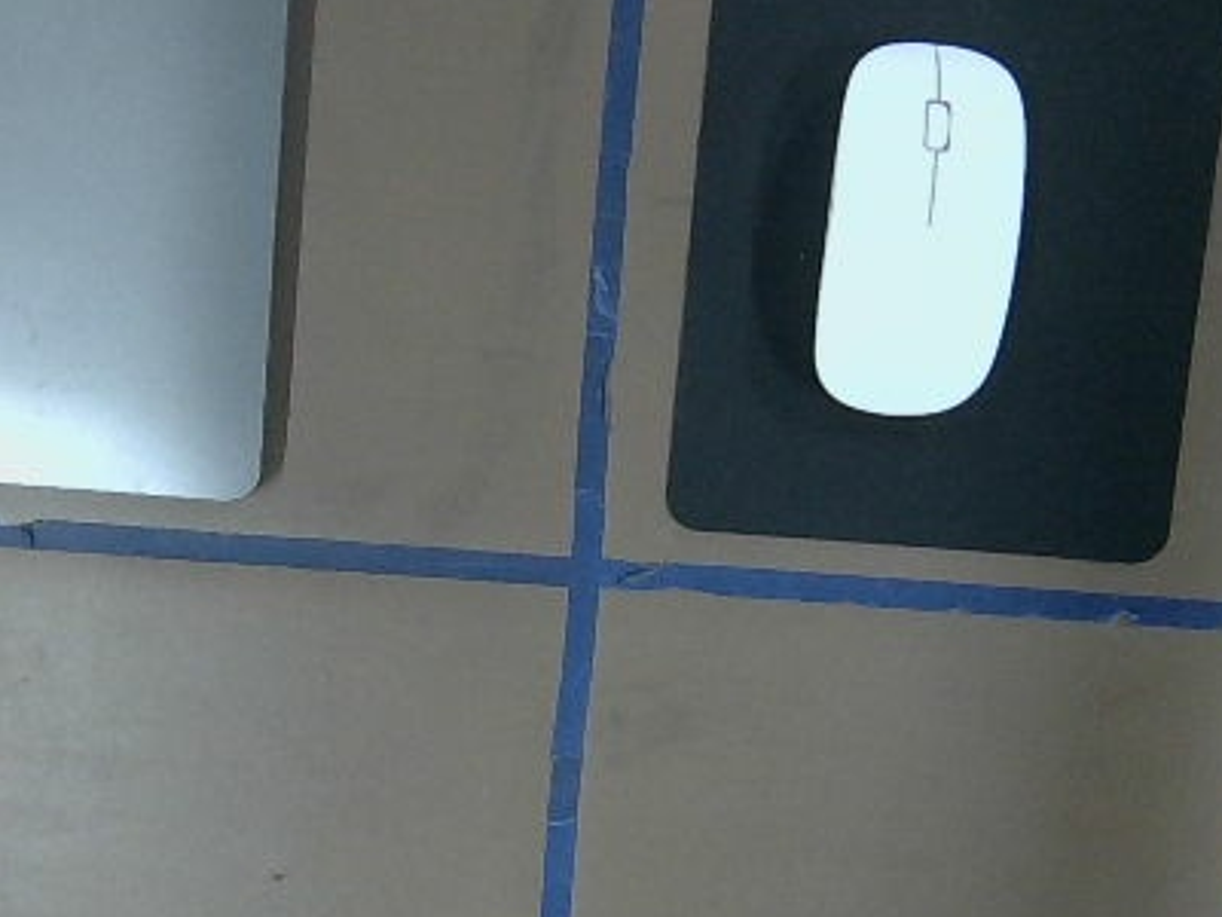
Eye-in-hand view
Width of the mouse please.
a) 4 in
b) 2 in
b
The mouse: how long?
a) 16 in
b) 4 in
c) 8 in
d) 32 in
b
